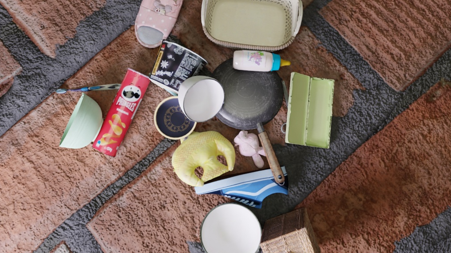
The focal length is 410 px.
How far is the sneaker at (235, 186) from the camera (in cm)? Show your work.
Edges: (196, 193), (287, 173)
Actual size across the line of sight ≈ 23.8 cm
Apparent size = √((287 - 196)² + (193 - 173)²) = 93 px
Depth = focal length × actual size / apparent size = 410 × 23.8 / 93 = 104.9 cm
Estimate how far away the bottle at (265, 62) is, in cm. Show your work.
Edges: (232, 59), (290, 63)
Actual size across the line of sight ≈ 14.7 cm
Apparent size = √((290 - 232)² + (63 - 59)²) = 58 px
Depth = focal length × actual size / apparent size = 410 × 14.7 / 58 = 103.9 cm
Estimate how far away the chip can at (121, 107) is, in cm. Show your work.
Edges: (140, 72), (102, 152)
Actual size across the line of sight ≈ 23.6 cm
Apparent size = √((140 - 102)² + (152 - 72)²) = 89 px
Depth = focal length × actual size / apparent size = 410 × 23.6 / 89 = 108.7 cm
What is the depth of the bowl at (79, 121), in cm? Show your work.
Edges: (87, 94), (63, 147)
Actual size across the line of sight ≈ 15.1 cm
Apparent size = √((87 - 63)² + (147 - 94)²) = 58 px
Depth = focal length × actual size / apparent size = 410 × 15.1 / 58 = 106.7 cm
